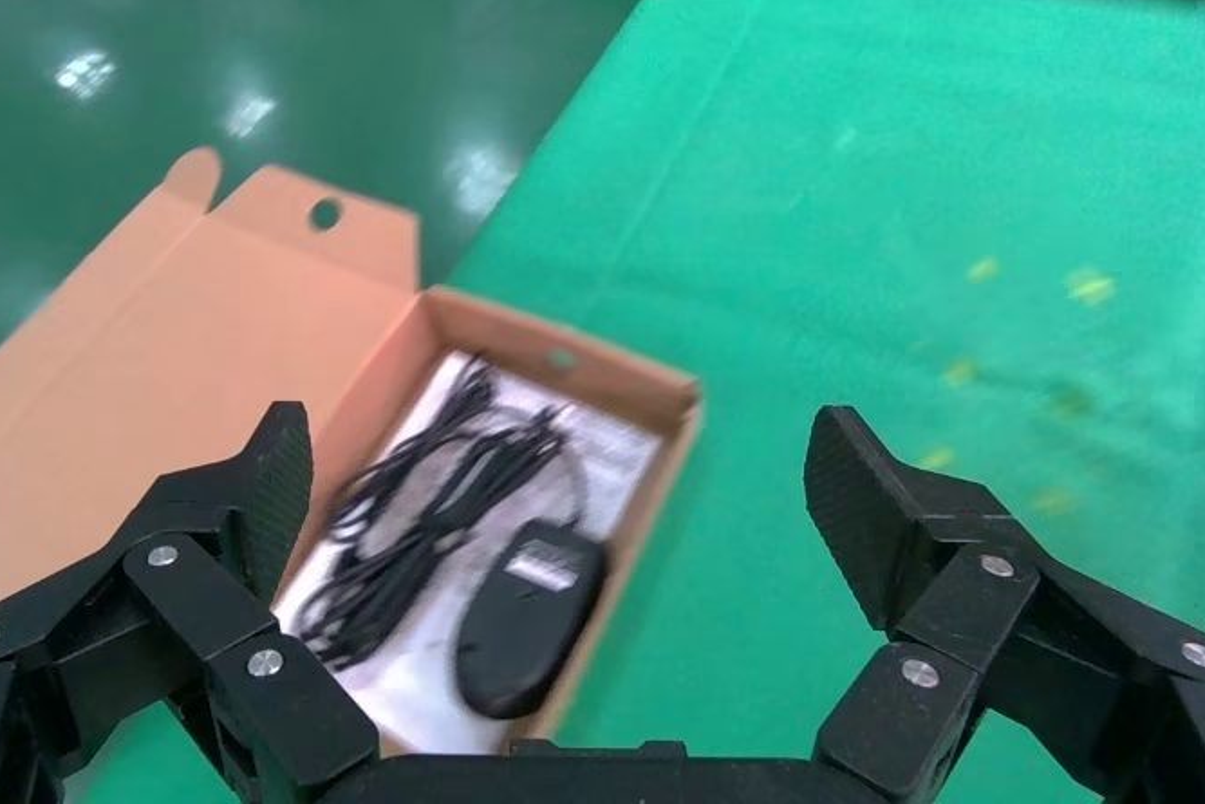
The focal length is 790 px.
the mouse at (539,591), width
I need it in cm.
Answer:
approximately 5.3 centimeters
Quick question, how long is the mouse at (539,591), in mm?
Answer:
approximately 99 millimeters
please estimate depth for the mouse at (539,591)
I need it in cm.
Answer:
approximately 37.9 centimeters
